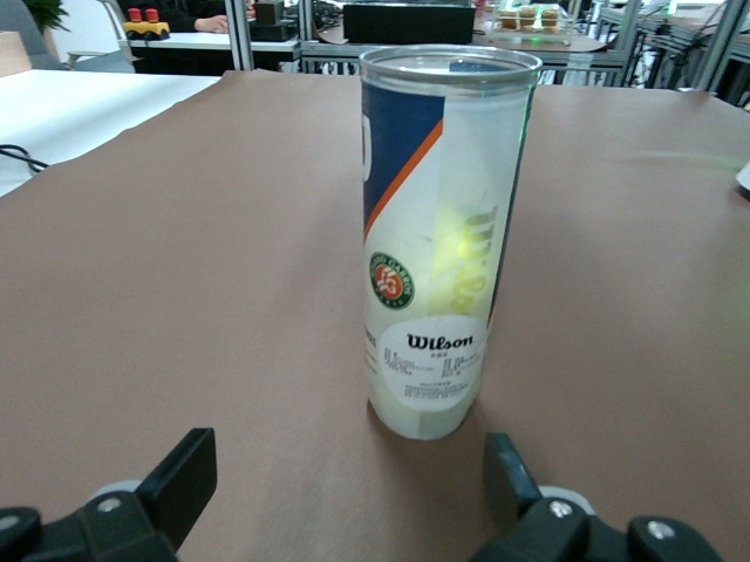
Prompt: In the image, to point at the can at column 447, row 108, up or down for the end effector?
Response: up

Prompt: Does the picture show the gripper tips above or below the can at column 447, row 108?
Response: below

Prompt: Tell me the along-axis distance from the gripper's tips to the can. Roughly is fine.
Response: 1 cm

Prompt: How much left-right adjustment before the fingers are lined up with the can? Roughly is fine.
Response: right 3 cm

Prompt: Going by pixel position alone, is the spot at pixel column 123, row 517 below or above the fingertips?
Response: below

